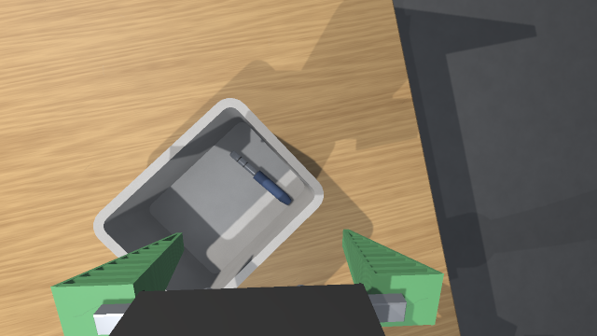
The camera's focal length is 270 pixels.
The surface at (201, 284) sits 22.8 cm from the camera.
Between the surface at (504, 77) and the surface at (278, 202), the one more in the foreground is the surface at (278, 202).
The plug at (262, 179) lies at roughly 25.0 cm from the camera.
The actual distance between the plug at (262, 179) and the bin at (214, 200) is close to 5.0 cm.
